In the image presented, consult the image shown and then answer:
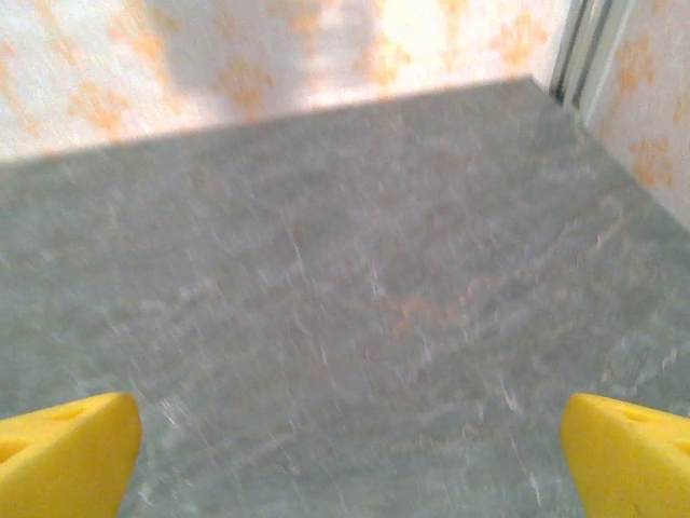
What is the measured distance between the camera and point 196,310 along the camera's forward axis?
28.2 centimetres

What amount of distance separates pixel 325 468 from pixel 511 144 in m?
0.309

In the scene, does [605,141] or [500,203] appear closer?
[500,203]

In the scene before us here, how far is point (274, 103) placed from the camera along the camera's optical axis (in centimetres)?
43.9

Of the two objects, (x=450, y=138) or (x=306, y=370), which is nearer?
(x=306, y=370)

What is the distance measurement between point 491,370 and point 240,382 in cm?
14.4

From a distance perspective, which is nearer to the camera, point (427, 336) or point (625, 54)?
point (427, 336)

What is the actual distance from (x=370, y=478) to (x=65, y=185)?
14.87 inches

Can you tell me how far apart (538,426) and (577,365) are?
4.5 cm

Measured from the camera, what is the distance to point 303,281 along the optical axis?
29.1cm

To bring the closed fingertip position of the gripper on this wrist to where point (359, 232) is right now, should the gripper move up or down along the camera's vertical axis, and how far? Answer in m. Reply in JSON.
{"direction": "up", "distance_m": 0.052}

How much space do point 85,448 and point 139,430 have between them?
0.019 metres

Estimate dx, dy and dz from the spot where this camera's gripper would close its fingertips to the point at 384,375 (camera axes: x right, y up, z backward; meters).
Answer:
(0.020, -0.033, -0.148)

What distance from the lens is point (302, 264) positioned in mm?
302

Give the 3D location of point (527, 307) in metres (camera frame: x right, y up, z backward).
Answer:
(0.112, -0.032, -0.263)

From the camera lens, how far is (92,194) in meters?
0.379

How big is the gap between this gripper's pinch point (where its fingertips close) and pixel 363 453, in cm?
13.7

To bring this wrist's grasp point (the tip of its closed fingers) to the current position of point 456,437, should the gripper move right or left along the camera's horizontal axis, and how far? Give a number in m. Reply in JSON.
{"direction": "right", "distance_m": 0.055}

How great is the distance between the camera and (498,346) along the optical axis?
0.247m

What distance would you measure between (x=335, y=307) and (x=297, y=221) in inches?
3.48

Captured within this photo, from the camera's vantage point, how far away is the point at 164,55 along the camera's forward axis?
15.35 inches

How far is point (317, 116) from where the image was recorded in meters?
0.437

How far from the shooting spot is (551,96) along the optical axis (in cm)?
42.6

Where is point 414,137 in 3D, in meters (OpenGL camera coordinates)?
(0.061, 0.111, -0.395)

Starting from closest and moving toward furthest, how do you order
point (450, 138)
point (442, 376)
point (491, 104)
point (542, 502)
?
point (542, 502)
point (442, 376)
point (450, 138)
point (491, 104)

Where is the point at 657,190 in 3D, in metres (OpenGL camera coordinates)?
(0.281, 0.059, -0.381)

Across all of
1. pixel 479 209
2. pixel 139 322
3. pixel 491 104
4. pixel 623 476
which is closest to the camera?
pixel 623 476
